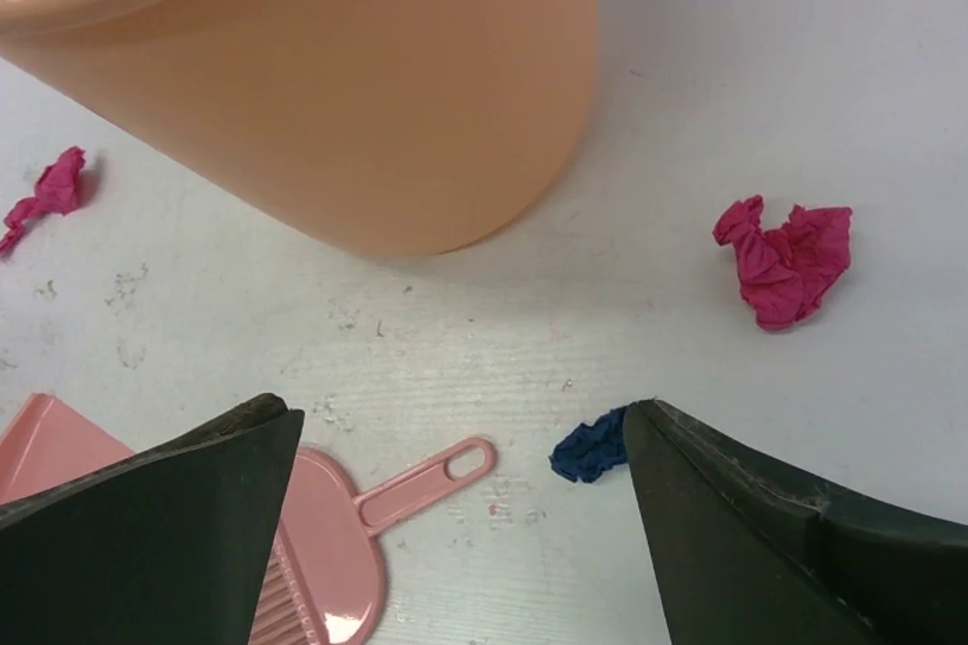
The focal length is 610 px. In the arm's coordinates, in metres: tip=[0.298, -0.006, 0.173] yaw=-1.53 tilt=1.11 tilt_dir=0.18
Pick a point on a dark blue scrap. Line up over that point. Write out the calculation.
Dark blue scrap: pixel (591, 452)
Spot straight below the gripper: (553, 439)
Gap right in the picture ≈ 0.021 m
Gap up in the picture ≈ -0.007 m
Picture right, in the arm's axes = (cos(yaw), sin(yaw)) = (cos(-1.53), sin(-1.53)) = (0.041, -0.999)
Picture up, in the arm's axes = (-sin(yaw), cos(yaw)) = (0.999, 0.041)
Move = gap right × picture right + gap up × picture up = 0.021 × (0.041, -0.999) + (-0.007) × (0.999, 0.041) = (-0.006, -0.021) m
New position = tip + move = (0.298, -0.006) + (-0.006, -0.021) = (0.292, -0.027) m
Length of the move = √((-0.006)² + (-0.021)²) = 0.022 m
Lined up already (within 0.02 m)? 0.022 ≥ 0.02, so no
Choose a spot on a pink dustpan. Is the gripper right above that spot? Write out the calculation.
Pink dustpan: pixel (321, 602)
Spot straight below the gripper: (553, 439)
Gap right in the picture ≈ -0.128 m
Gap up in the picture ≈ -0.085 m
Picture right, in the arm's axes = (cos(yaw), sin(yaw)) = (cos(-1.53), sin(-1.53)) = (0.041, -0.999)
Picture up, in the arm's axes = (-sin(yaw), cos(yaw)) = (0.999, 0.041)
Move = gap right × picture right + gap up × picture up = -0.128 × (0.041, -0.999) + (-0.085) × (0.999, 0.041) = (-0.090, 0.124) m
New position = tip + move = (0.298, -0.006) + (-0.090, 0.124) = (0.208, 0.118) m
Length of the move = √((-0.090)² + 0.124²) = 0.153 m
Lined up (within 0.02 m)? 0.153 ≥ 0.02, so no
